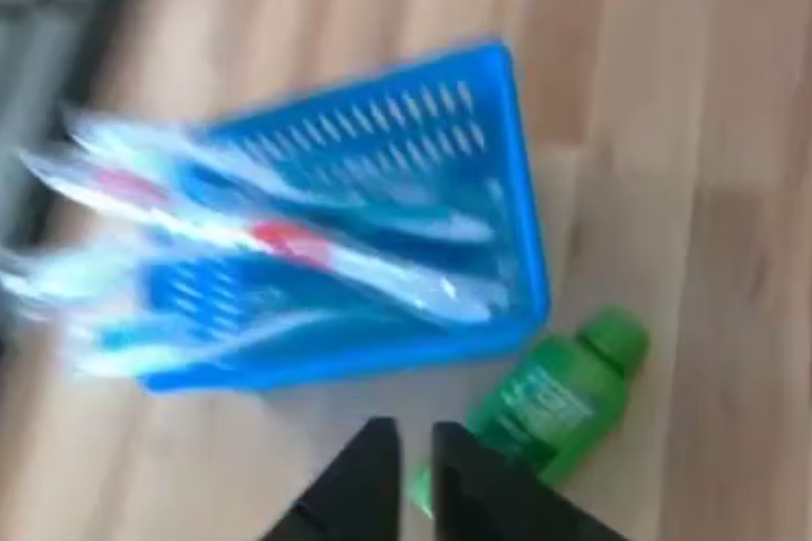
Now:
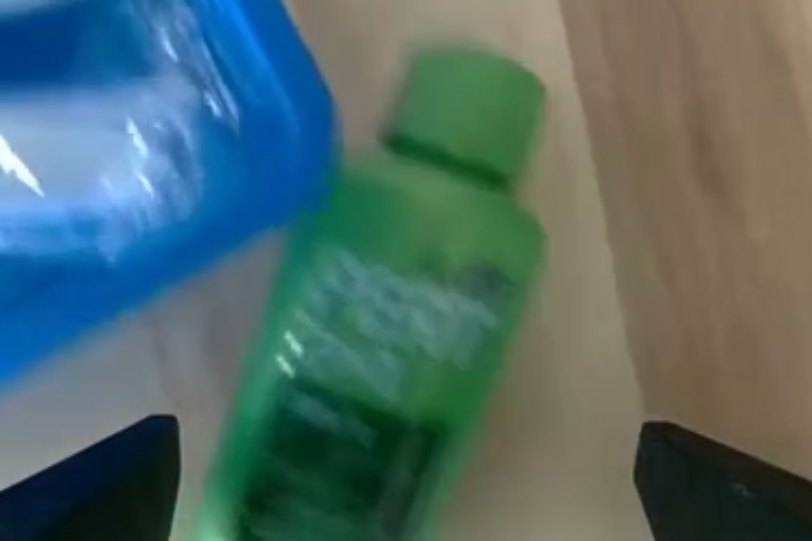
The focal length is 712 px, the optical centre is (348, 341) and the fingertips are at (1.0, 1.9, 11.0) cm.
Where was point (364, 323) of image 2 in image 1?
[538, 396]
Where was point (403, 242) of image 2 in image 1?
[568, 374]
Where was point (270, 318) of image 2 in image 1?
[505, 380]
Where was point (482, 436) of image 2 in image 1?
[576, 463]
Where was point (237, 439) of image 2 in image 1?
[475, 422]
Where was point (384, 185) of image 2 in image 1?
[568, 350]
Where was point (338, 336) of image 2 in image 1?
[526, 398]
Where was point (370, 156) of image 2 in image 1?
[569, 340]
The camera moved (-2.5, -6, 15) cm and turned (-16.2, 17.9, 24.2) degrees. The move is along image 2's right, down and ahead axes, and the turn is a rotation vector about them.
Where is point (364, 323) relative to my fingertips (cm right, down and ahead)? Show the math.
In image 1: (538, 396)
Lens distortion: small
With the camera's turn undone = (538, 396) rotated by (16.2, -17.9, -24.2) degrees = (281, 162)
Parallax in y = 162 − 323 = -161 px
Pixels from centre = 162 − 341 = -179 px
Depth = (focal length × move down − pixels from centre × move ahead) / parallax = (712 × (-6) − (-179) × 15) / (-161) = (-4272 − (-2685)) / (-161) = -1587 / (-161) = 9.9 cm
Right of the camera = (x − centre x) × depth / focal length = (364 − 348) × 9.9 / 712 = 0.2 cm
Down from the camera = (y − centre y) × depth / focal length = (323 − 341) × 9.9 / 712 = -0.3 cm
From the fingertips = (right, down, depth) − fingertips = (0.2, -0.3, 9.9) − (1.0, 1.9, 11.0) = (-0.8, -2.2, -1.1) cm
Between the fingers? no
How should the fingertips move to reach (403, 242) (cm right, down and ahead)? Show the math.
In image 1: (568, 374)
Lens distortion: small
With the camera's turn undone = (568, 374) rotated by (16.2, -17.9, -24.2) degrees = (300, 129)
Parallax in y = 129 − 242 = -113 px
Pixels from centre = 129 − 341 = -212 px
Depth = (focal length × move down − pixels from centre × move ahead) / parallax = (712 × (-6) − (-212) × 15) / (-113) = (-4272 − (-3180)) / (-113) = -1092 / (-113) = 9.7 cm
Right of the camera = (x − centre x) × depth / focal length = (403 − 348) × 9.7 / 712 = 0.7 cm
Down from the camera = (y − centre y) × depth / focal length = (242 − 341) × 9.7 / 712 = -1.3 cm
From the fingertips = (right, down, depth) − fingertips = (0.7, -1.3, 9.7) − (1.0, 1.9, 11.0) = (-0.3, -3.2, -1.3) cm
Between the fingers? no
